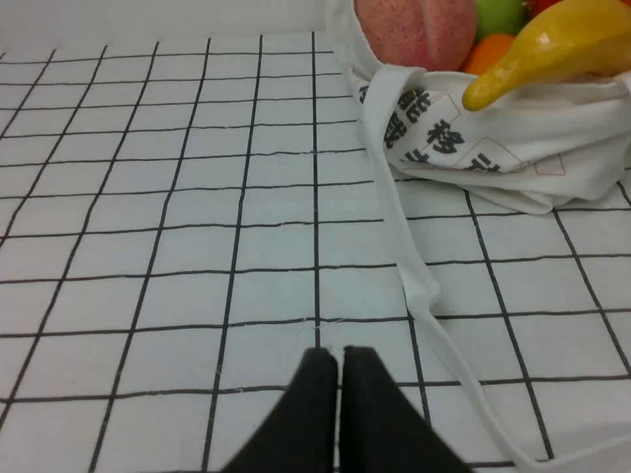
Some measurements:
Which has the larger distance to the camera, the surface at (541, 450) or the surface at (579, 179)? the surface at (579, 179)
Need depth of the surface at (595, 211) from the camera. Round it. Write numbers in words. thirty-five centimetres
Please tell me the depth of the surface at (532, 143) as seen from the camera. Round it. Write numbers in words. thirty-two centimetres
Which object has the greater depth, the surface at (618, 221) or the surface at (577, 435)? the surface at (618, 221)
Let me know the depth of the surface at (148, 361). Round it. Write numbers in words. twenty-nine centimetres
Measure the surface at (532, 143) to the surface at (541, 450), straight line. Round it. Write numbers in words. sixteen centimetres
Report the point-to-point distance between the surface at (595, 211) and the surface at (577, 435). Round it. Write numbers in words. sixteen centimetres
